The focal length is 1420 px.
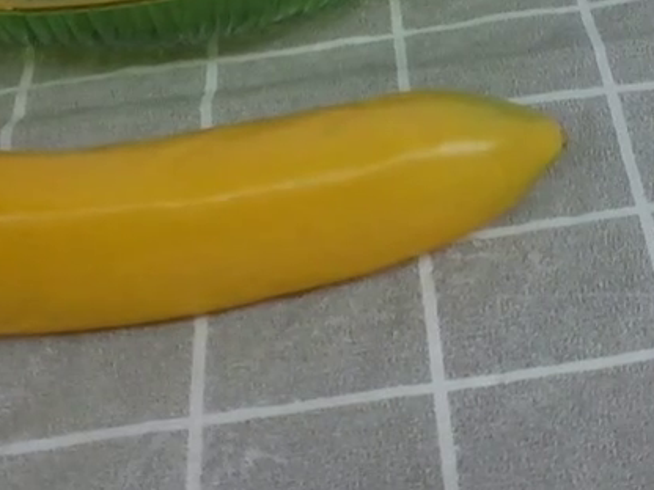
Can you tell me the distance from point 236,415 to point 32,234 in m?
0.05

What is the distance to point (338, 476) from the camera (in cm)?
27.0

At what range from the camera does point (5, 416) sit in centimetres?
29.4

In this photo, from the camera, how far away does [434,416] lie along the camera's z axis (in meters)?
0.28

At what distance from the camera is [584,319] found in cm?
28.6

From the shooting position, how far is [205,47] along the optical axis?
374 mm

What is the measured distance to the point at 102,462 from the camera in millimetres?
282

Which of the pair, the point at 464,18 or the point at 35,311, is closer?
the point at 35,311

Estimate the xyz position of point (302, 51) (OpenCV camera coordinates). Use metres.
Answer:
(-0.006, -0.050, 0.367)

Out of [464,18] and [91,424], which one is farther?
[464,18]

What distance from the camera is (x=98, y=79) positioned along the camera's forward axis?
0.37 meters

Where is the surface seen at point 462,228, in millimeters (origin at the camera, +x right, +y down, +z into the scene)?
(28, -3, 297)

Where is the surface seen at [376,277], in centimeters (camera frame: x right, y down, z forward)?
(1.1, 0.7, 30.4)

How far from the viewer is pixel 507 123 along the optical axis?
11.68 inches

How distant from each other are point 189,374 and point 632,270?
9.4 cm

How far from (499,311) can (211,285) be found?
59 millimetres

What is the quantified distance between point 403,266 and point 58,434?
0.256 ft

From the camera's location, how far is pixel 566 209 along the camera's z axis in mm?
308

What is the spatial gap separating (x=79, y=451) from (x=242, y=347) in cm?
3.8
